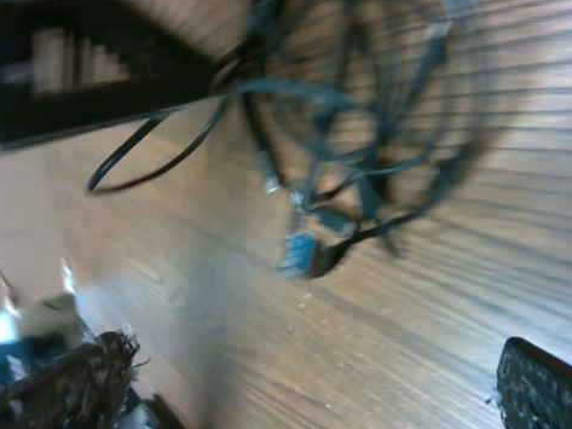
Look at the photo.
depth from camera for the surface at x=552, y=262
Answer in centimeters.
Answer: 14.3
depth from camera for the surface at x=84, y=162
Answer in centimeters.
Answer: 60.0
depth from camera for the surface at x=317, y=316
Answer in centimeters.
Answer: 25.9
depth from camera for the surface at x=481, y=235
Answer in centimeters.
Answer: 16.2
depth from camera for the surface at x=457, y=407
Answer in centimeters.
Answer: 18.9
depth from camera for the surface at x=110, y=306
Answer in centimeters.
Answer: 65.2
